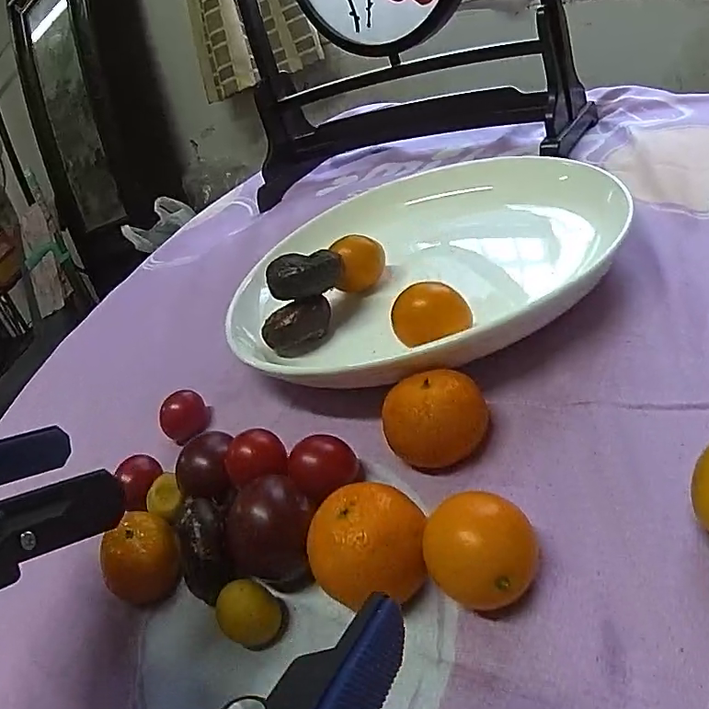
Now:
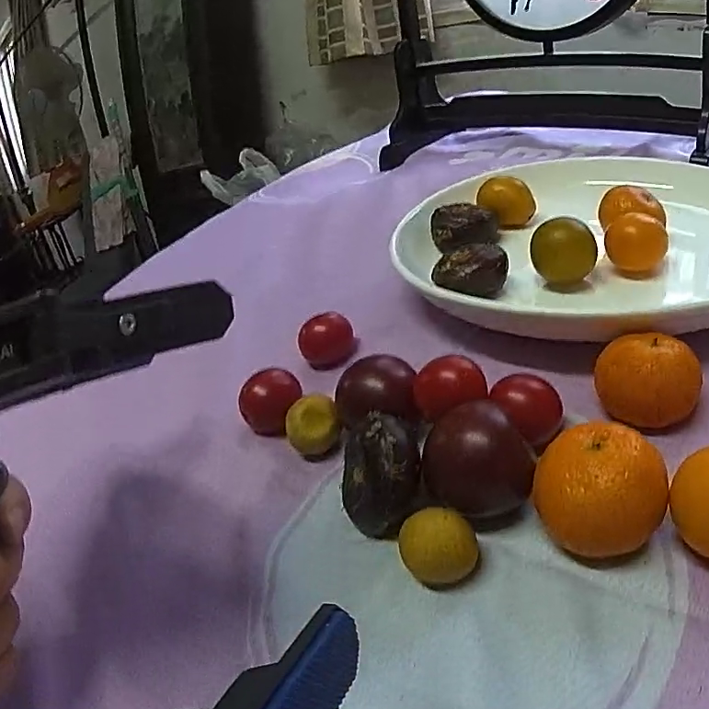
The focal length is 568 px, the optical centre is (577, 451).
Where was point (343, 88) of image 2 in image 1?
[248, 118]
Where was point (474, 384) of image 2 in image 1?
[268, 456]
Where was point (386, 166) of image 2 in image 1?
[265, 207]
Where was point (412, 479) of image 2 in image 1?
[219, 556]
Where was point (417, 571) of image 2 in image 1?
[234, 636]
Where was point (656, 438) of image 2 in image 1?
[436, 480]
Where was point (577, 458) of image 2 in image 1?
[327, 527]
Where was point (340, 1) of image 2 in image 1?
[224, 37]
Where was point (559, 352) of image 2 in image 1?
[370, 397]
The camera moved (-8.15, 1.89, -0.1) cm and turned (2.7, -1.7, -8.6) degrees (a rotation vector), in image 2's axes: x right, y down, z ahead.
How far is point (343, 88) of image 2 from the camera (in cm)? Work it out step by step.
Match in image 1: (248, 118)
Lens distortion: too large to triangulate
Depth ≈ 120.2 cm
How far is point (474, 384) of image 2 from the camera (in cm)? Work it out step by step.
Match in image 1: (268, 456)
Lens distortion: too large to triangulate
Depth ≈ 21.2 cm
